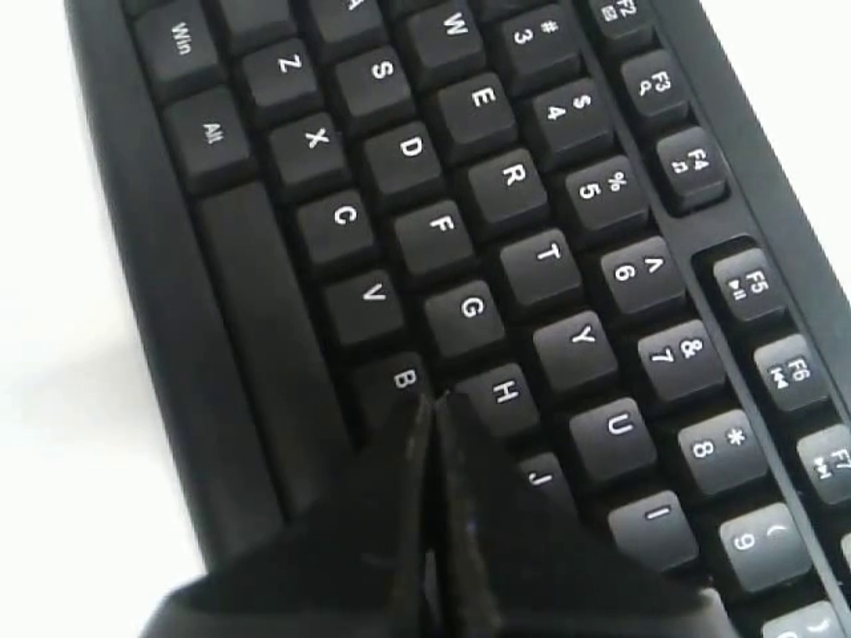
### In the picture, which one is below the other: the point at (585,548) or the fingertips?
the point at (585,548)

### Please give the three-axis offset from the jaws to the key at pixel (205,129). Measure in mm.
left 50 millimeters, up 56 millimeters and forward 52 millimeters

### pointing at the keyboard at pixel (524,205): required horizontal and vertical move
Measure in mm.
right 21 millimeters and up 41 millimeters

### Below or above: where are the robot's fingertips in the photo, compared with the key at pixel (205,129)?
below

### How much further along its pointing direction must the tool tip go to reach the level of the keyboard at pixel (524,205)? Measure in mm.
approx. 39 millimeters

